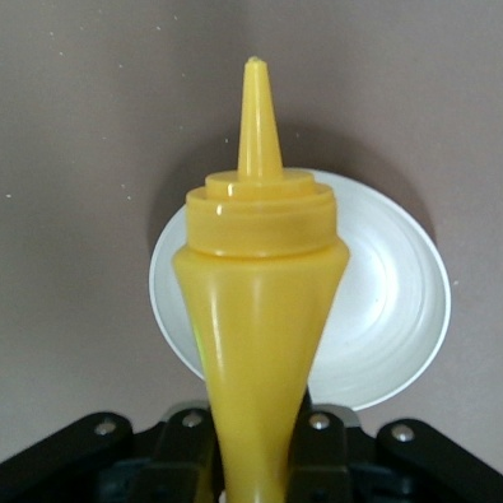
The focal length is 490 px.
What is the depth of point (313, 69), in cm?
28.0
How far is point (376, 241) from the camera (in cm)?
31.7
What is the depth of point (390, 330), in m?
0.350
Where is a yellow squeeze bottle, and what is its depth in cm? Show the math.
Location: (259, 266)
Edge pixels: (173, 265), (330, 306)
Size in the image = sqrt((330 - 173)^2 + (306 - 265)^2) = 162 px
True size: about 3.7 cm
Distance from the camera = focal length * true size / size in the image = 490 * 3.7 / 162 = 11.2 cm
